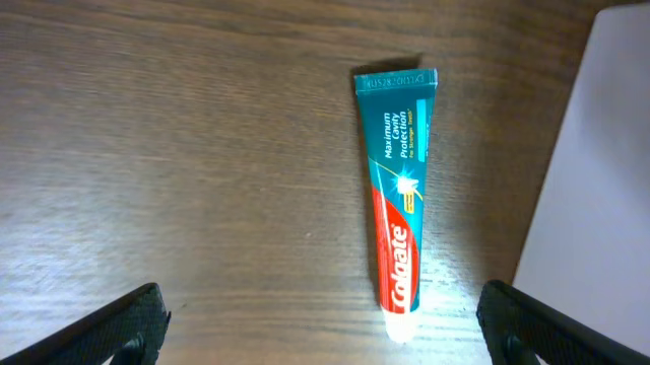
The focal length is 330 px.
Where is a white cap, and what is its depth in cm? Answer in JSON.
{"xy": [402, 323], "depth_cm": 17.9}
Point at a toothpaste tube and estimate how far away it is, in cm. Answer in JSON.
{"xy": [396, 94], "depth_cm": 14.2}
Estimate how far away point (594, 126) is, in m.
0.145
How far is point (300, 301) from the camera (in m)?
0.194
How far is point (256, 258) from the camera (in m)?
0.180
